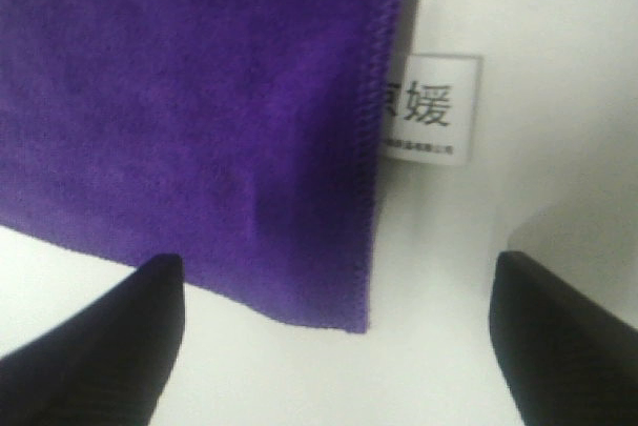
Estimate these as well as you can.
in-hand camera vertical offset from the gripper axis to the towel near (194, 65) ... up 4.7 cm
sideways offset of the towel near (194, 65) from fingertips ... left 3.4 cm
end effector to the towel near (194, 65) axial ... 2.6 cm
